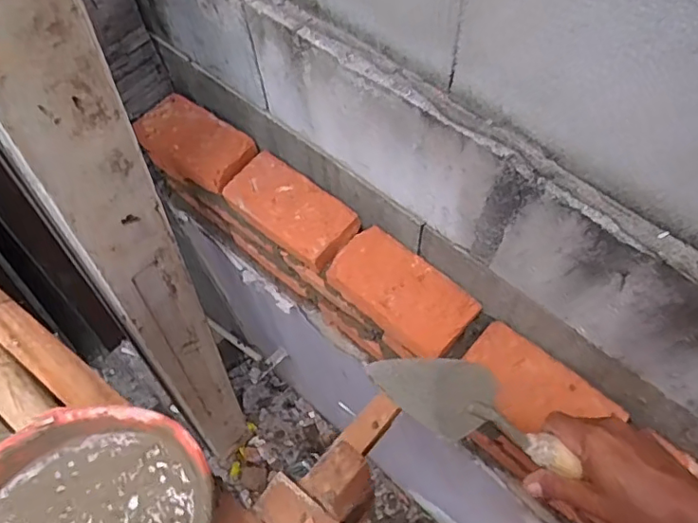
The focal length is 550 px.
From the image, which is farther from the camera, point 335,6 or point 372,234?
point 372,234

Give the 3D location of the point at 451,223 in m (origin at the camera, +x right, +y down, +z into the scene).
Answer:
(0.127, -0.048, 0.687)

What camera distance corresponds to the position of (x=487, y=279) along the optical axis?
28.49 inches

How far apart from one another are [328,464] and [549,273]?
1.023 feet

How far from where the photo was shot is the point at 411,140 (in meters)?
0.622

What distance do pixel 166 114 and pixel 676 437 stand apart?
90.4 cm

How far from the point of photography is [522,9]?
0.434 meters

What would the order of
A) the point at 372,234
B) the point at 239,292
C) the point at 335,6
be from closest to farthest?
the point at 335,6 < the point at 372,234 < the point at 239,292

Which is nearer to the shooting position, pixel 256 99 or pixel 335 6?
pixel 335 6

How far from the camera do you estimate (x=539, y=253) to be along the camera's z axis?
1.957ft

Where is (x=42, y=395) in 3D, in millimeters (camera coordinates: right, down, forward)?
(-418, 183, 756)

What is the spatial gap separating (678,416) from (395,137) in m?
0.450

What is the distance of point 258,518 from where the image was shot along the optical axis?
689 millimetres

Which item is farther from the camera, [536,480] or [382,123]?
[382,123]

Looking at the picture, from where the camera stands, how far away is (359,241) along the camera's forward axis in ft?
2.666

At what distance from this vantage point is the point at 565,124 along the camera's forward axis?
1.586ft

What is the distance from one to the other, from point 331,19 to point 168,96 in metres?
0.507

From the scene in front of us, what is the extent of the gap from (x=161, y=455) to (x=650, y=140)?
556mm

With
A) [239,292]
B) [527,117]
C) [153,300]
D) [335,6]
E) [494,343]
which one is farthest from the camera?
[239,292]

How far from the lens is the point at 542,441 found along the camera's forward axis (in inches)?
18.51

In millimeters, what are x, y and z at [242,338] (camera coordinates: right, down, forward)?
(-405, 294, 2107)

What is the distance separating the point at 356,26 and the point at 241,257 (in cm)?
60.1

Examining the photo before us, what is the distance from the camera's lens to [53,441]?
1.872 feet
